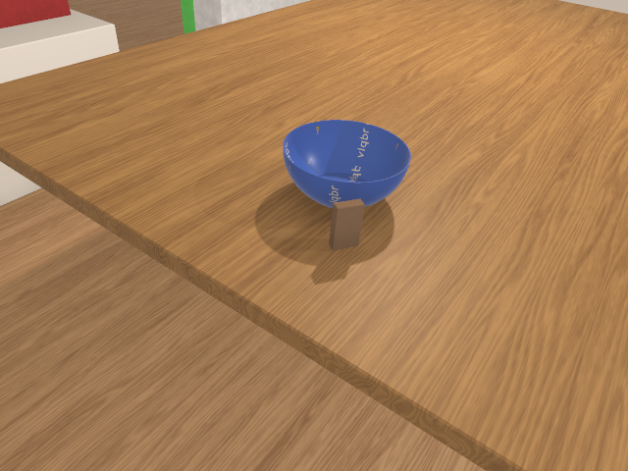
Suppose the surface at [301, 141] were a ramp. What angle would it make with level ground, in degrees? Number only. 73
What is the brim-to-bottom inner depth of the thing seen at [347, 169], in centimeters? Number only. 6.4
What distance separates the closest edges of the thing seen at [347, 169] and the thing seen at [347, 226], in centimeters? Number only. 1.6
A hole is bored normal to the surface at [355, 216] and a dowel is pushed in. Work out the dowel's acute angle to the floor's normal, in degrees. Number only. 90
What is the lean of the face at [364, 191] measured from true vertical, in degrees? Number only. 10
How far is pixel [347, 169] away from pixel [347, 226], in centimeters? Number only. 16.5
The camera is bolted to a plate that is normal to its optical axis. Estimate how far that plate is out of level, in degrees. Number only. 51
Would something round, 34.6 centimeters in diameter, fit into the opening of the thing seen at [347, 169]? No.
